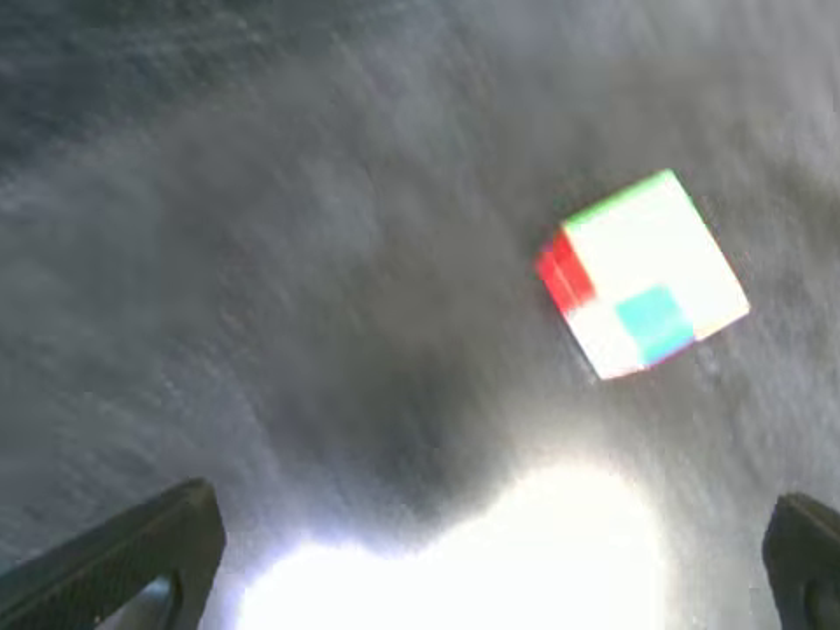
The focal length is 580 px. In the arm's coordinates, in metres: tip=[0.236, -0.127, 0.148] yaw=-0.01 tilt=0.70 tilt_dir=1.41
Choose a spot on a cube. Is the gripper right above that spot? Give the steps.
Cube: pixel (648, 277)
Spot straight below the gripper: (452, 458)
Gap right in the picture ≈ 0.067 m
Gap up in the picture ≈ 0.069 m
Picture right, in the arm's axes = (cos(yaw), sin(yaw)) = (cos(-0.01), sin(-0.01)) = (1.000, -0.010)
Picture up, in the arm's axes = (-sin(yaw), cos(yaw)) = (0.010, 1.000)
Move = gap right · picture right + gap up · picture up = 0.067 · (1.000, -0.010) + 0.069 · (0.010, 1.000) = (0.068, 0.068) m
Target = tip + move = (0.236, -0.127) + (0.068, 0.068) = (0.304, -0.059) m
Distance to move = √(0.068² + 0.068²) = 0.096 m
Lined up (within 0.02 m)? 0.096 ≥ 0.02, so no
